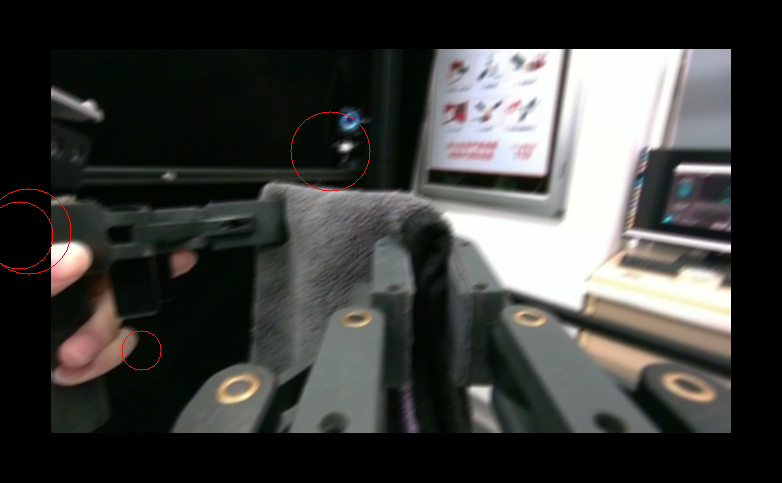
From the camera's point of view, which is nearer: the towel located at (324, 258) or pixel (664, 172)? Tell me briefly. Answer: The towel located at (324, 258) is in front.
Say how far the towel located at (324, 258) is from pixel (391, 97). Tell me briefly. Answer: Somewhere around 1.20 m.
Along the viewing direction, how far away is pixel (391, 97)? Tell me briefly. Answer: Around 1.23 m.
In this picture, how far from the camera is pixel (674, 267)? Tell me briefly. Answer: 1.19 m from the camera.
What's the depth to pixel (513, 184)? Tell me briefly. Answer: Close to 1.26 m.
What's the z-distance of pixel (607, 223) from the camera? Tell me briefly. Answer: Close to 1.28 m.
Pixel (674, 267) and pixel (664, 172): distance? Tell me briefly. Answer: My estimate is 0.37 m.
